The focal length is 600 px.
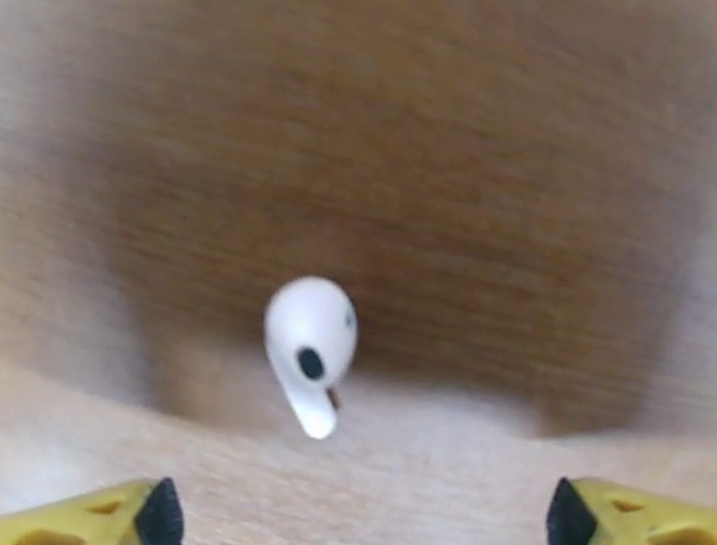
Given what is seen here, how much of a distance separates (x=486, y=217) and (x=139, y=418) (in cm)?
7.8

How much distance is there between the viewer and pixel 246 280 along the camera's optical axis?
9.3 cm

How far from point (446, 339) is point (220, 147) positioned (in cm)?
4.6

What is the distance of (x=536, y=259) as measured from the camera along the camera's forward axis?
8.7cm

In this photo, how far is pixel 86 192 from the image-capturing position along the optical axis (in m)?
0.088

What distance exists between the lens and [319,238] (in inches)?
3.48

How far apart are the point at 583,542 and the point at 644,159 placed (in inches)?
2.33

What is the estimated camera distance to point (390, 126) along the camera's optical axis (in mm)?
79

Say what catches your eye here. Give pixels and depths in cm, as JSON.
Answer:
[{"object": "white earbud", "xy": [309, 336], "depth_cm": 8.5}]

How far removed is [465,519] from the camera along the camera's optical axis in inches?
4.68

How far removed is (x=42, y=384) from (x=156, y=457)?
0.029 meters

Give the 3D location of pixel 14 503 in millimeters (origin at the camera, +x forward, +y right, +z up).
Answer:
(140, -101, -70)

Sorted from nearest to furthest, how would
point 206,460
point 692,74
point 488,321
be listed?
point 692,74 < point 488,321 < point 206,460

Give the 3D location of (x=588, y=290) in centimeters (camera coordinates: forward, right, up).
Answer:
(8.9, 3.6, -0.3)

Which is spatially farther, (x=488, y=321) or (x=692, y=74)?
(x=488, y=321)

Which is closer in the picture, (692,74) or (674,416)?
(692,74)

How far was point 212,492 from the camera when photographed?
0.121 m

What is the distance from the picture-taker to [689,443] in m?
0.105
